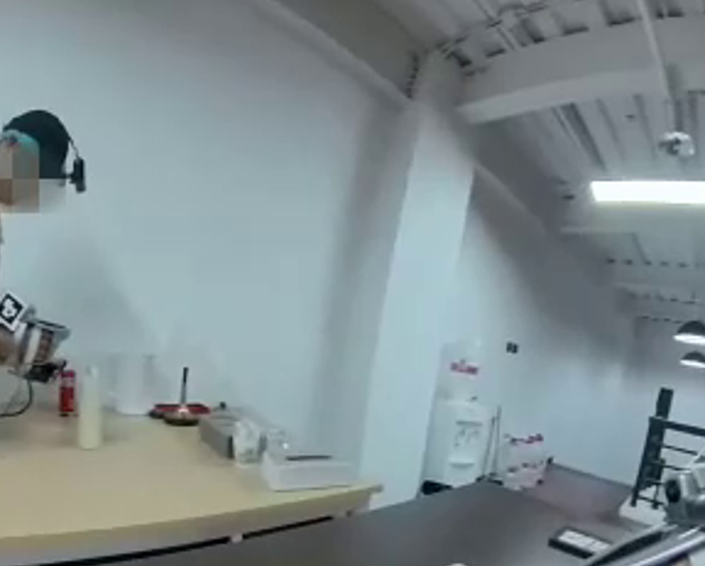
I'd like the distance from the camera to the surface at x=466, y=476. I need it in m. 2.20
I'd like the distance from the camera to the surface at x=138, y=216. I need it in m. 1.49
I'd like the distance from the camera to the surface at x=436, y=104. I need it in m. 2.16
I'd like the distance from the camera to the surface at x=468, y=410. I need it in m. 2.25
